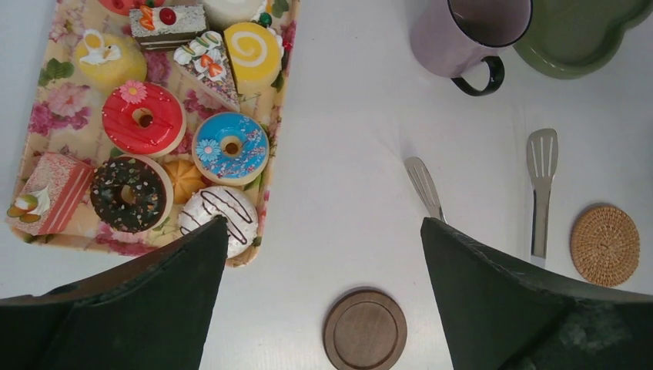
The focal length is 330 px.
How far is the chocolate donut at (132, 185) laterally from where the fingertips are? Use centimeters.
16.0 centimeters to the left
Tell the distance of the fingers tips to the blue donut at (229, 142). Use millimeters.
193 millimeters
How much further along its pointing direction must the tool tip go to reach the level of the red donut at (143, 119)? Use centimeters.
16.0 centimeters
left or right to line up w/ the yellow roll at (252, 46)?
left
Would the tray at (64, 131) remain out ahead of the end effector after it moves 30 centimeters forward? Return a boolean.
false
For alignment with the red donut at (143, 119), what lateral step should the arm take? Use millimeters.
168 millimeters to the left
